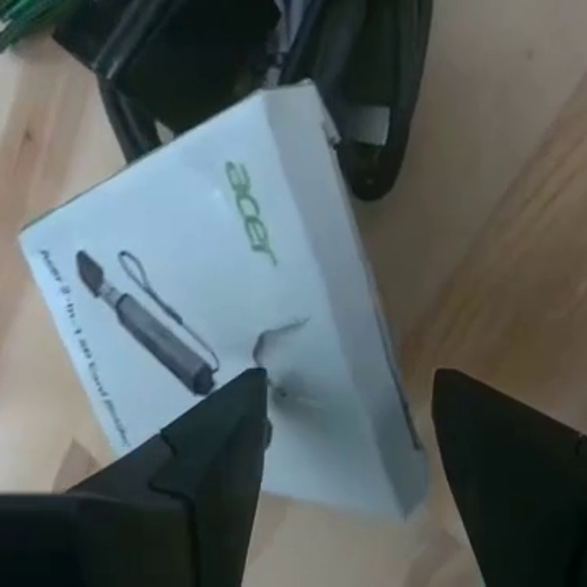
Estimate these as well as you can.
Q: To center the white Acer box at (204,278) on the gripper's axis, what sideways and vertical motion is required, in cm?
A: left: 3.1 centimeters, then up: 2.1 centimeters
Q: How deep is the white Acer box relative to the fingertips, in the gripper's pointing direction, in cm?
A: 0.9 centimeters
